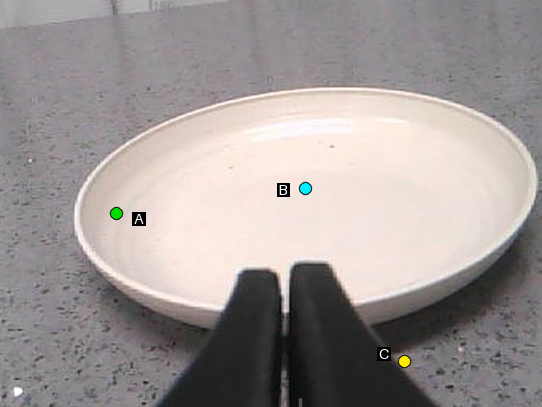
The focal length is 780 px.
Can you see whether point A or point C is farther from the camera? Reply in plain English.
In terms of distance to the camera, between point A and point C the larger belongs to point A.

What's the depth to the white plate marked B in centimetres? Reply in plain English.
From the viewpoint of this photo, the white plate marked B is 36.5 centimetres away.

